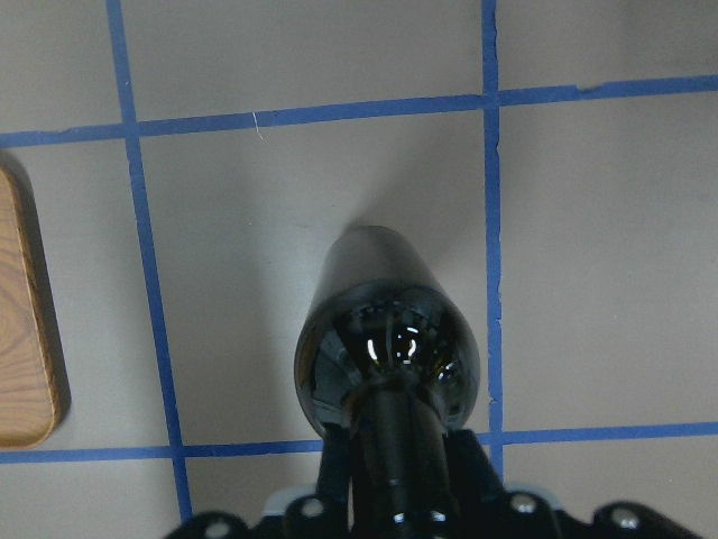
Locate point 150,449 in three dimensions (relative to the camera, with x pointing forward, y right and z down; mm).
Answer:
(404, -163, 140)

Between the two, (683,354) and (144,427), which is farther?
(144,427)

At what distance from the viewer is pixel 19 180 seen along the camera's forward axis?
1.199 ft

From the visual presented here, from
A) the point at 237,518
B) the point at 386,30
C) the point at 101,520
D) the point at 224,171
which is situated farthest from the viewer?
the point at 101,520

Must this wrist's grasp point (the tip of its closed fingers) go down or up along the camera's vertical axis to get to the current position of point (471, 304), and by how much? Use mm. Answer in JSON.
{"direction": "up", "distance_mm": 33}

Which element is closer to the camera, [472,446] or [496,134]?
[472,446]

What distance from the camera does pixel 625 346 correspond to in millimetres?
367

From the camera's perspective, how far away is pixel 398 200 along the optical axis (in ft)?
1.17

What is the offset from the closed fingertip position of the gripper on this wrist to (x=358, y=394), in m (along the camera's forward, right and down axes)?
(0.007, -0.013, -0.018)

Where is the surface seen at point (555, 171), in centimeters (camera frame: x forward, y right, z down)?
(34.6, 12.9, -6.5)

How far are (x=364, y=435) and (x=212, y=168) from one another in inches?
10.35

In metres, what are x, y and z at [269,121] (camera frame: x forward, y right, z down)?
(0.349, -0.061, -0.099)

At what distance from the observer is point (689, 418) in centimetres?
37.6

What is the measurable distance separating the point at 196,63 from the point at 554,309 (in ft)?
0.96

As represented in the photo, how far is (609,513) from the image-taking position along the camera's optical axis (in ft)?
0.35

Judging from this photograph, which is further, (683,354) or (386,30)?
(683,354)

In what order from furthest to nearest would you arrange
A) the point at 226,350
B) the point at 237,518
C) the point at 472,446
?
the point at 226,350, the point at 472,446, the point at 237,518

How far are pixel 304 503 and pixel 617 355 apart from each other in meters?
0.32

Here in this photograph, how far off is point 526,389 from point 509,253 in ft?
0.33

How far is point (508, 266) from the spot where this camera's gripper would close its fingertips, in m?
0.23

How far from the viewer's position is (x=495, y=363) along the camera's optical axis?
375mm

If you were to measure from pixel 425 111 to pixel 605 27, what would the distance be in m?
0.12

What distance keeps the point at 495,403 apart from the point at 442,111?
210 millimetres

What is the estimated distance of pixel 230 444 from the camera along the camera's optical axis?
1.311ft

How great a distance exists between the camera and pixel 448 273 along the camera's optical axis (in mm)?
363

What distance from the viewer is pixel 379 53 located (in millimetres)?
337

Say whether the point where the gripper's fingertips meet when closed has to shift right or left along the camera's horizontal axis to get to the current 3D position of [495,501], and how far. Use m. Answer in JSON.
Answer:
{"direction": "right", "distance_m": 0.018}
